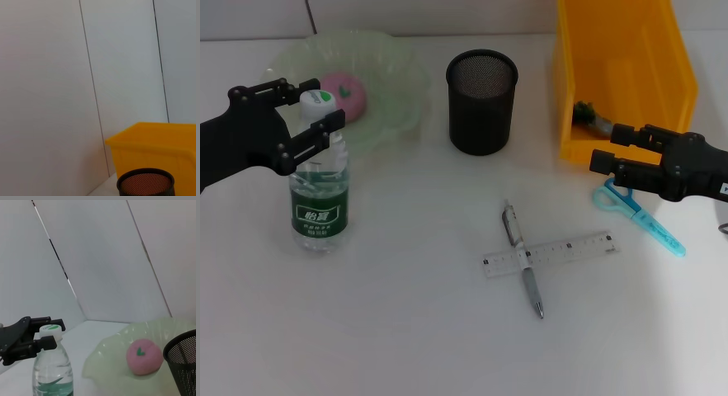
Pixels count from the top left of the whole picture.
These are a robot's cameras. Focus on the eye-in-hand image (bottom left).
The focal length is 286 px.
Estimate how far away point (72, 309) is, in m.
0.980
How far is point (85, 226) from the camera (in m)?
0.765
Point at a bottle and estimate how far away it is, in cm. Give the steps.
Location: (53, 373)
Opposite edges: (35, 360), (69, 360)
Apparent size = 69 - 35 = 34 px
Real size ~ 4.9 cm
Depth = focal length * real size / apparent size = 286 * 4.9 / 34 = 41.2 cm
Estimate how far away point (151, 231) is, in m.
0.599
